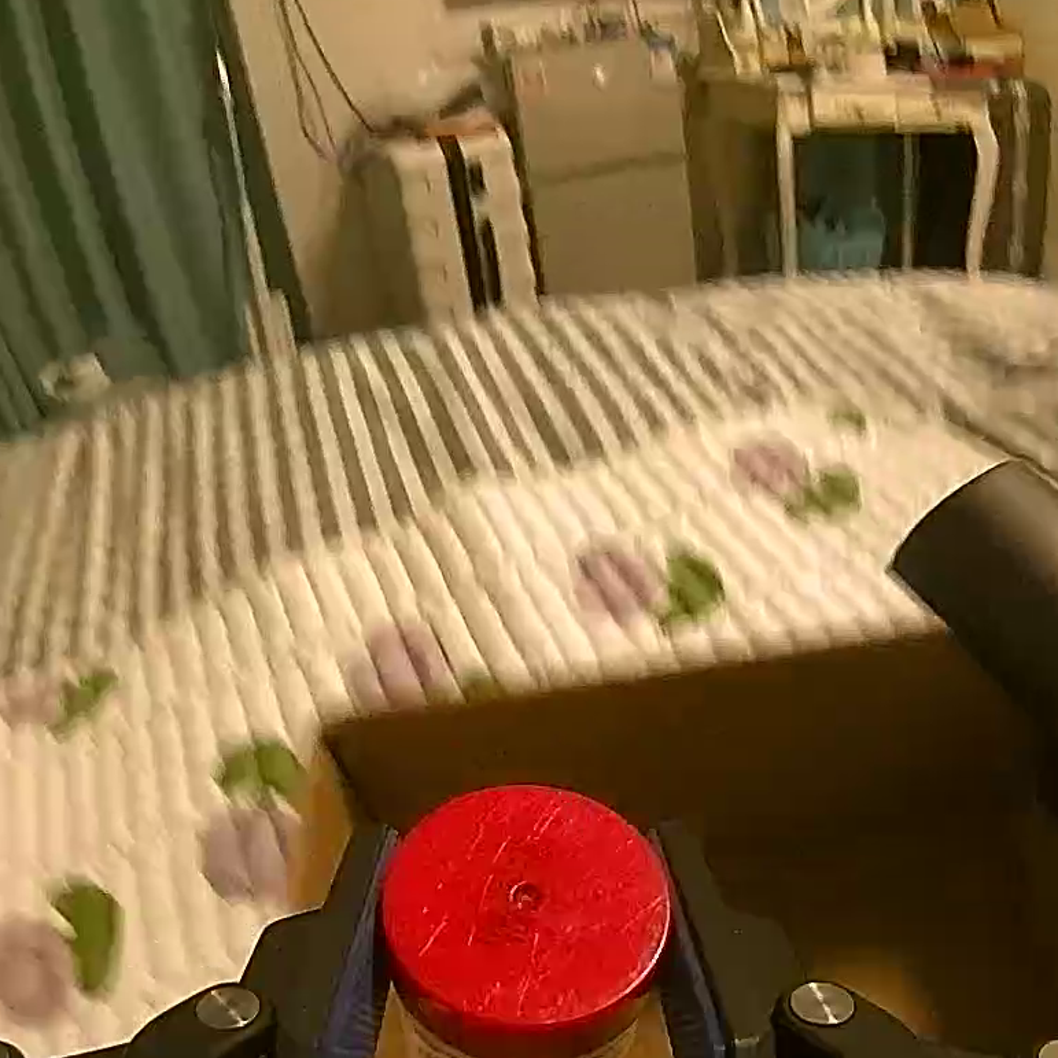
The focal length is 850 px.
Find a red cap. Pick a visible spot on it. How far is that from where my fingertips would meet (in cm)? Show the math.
Where the fingertips would meet: pixel (515, 853), depth ≈ 13.1 cm
Red cap: pixel (523, 904), depth ≈ 9.9 cm
Ahead = object depth − fingertip depth = 9.9 − 13.1 = -3.2 cm
Right of the fingertips ≈ 0.1 cm
Down from the fingertips ≈ -0.2 cm
Total distance = √(ahead² + right² + down²) = √((-3.2)² + 0.1² + (-0.2)²) = 3.2 cm
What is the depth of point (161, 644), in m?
0.375
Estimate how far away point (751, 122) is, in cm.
175.1
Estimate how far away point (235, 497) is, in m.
0.439
